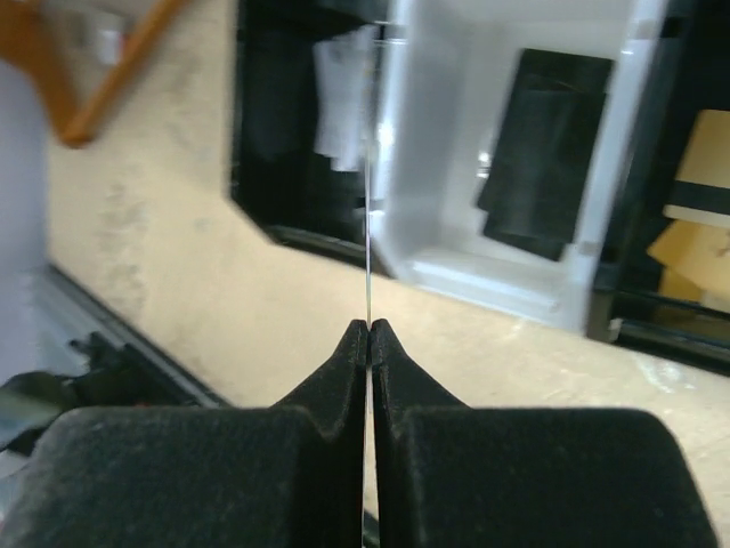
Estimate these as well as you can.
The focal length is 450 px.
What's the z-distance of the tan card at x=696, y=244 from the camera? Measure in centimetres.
23.0 cm
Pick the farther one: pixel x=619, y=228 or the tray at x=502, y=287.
the tray at x=502, y=287
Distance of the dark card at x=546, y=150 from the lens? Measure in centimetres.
26.7 cm
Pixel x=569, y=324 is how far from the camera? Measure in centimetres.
24.6 cm
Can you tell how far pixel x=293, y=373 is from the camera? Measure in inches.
16.9 in
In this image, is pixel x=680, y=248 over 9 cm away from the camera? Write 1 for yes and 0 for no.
1
